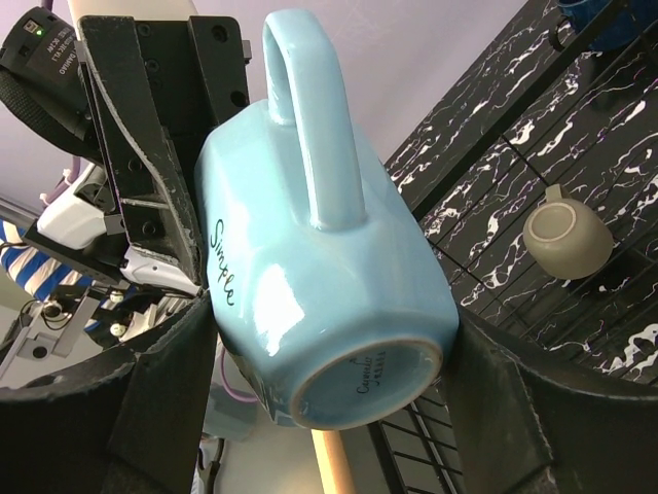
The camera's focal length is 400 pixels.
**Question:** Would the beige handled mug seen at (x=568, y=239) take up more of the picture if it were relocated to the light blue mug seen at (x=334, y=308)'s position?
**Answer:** Yes

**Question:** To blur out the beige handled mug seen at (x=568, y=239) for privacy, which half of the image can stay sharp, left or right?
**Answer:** Left

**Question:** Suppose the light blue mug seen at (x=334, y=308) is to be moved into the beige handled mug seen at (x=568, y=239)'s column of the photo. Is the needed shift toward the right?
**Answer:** Yes

